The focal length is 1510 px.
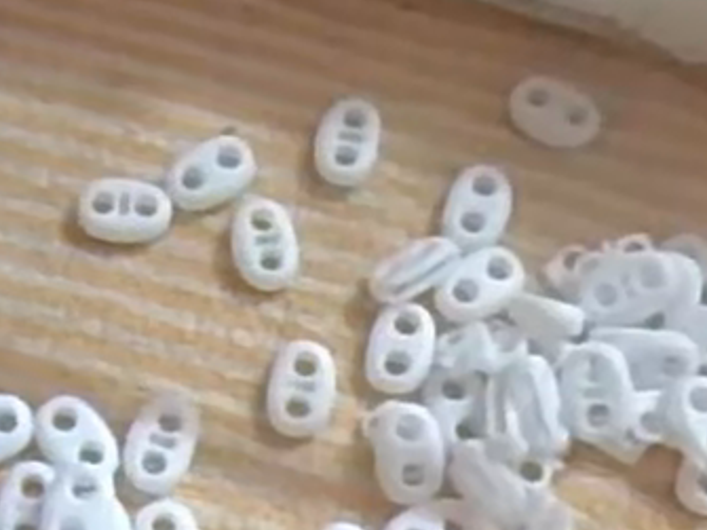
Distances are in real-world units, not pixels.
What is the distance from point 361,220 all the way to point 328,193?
0.035 ft

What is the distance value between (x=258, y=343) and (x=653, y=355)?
0.090 m

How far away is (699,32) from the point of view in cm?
36.5

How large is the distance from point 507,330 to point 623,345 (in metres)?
0.026

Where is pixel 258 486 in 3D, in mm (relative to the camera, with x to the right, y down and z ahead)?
(-21, 50, 340)

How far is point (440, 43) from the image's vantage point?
1.288 ft

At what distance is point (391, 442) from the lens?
1.106 feet

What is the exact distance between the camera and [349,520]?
33.8cm

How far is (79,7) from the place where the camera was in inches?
15.12

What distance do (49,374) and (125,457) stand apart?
0.029 meters

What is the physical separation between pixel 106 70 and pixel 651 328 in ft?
0.479

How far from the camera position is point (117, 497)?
32.6cm

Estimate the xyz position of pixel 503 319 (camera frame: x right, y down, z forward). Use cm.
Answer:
(3.4, 1.3, 35.6)

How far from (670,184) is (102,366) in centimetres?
14.6

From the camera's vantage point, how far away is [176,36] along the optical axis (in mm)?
385

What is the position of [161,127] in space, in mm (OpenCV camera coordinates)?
(-48, -34, 373)

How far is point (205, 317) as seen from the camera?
355 mm

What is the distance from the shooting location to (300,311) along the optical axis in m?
0.358
